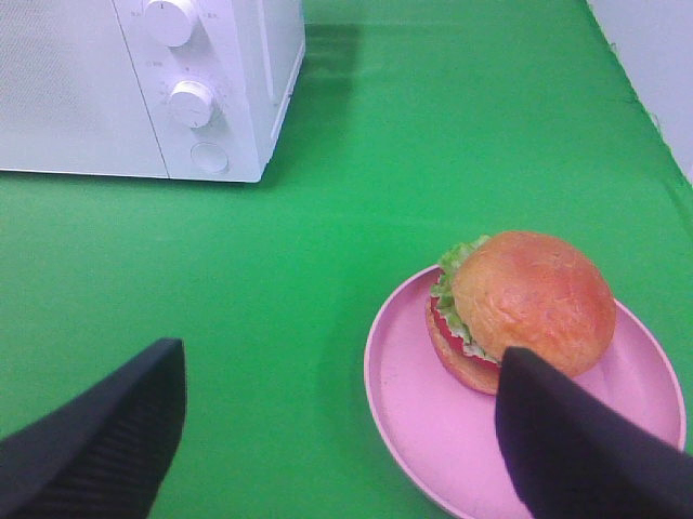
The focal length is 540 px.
(1) How far does the spot at (127, 211) lie from the point of view of this shot? A rough figure will do.
Solution: The depth is 534 millimeters.
(2) I'd like the distance from the camera to the spot at (134, 95). A rough figure will do.
Solution: Around 481 millimeters.
(3) I'm trying to tell which is farther from the camera, the spot at (554, 75) or the spot at (578, 239).
Solution: The spot at (554, 75) is deeper.
(4) Is it the case that the spot at (315, 239) is closer to the camera than the spot at (445, 462)?
Solution: no
(5) How far off is the spot at (283, 487) from whoever took this picture? A rough figure will do.
Solution: It's 346 millimeters away.
(6) What's the spatial distance between the spot at (283, 487) and the spot at (578, 239)? A rough figure will do.
Solution: Just about 325 millimeters.
